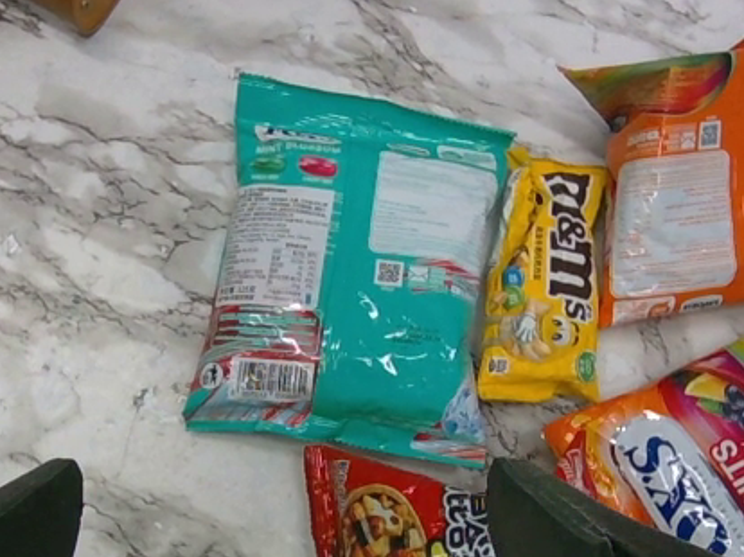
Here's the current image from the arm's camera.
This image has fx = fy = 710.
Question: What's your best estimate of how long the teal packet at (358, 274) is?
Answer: 16.6 cm

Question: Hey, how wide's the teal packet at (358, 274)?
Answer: 11.7 cm

